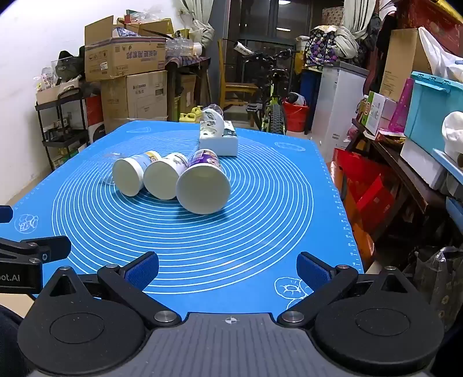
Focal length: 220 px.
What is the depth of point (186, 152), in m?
0.519
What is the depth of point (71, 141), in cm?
97.1
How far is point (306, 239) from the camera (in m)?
0.307
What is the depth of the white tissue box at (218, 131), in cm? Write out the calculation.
True size ≈ 8.6 cm
Endpoints: (199, 130), (235, 132)
Size in the image = √((235 - 199)² + (132 - 130)²) = 36 px
Depth = focal length · true size / size in the image = 220 · 8.6 / 36 = 52.6 cm
